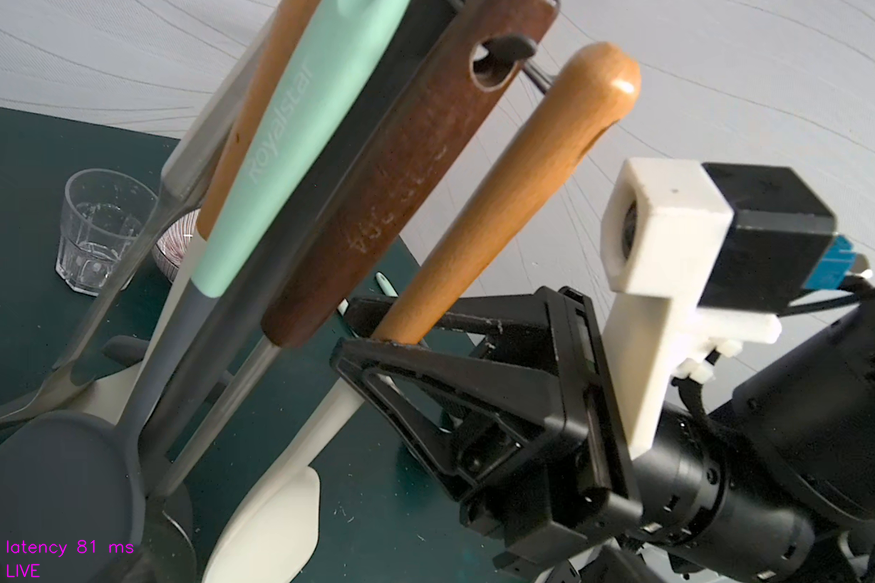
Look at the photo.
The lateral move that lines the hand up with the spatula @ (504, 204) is 3.7 centimetres to the right.
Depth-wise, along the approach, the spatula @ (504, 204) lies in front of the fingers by 7.2 centimetres.
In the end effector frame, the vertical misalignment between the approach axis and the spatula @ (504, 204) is 5.0 centimetres up.
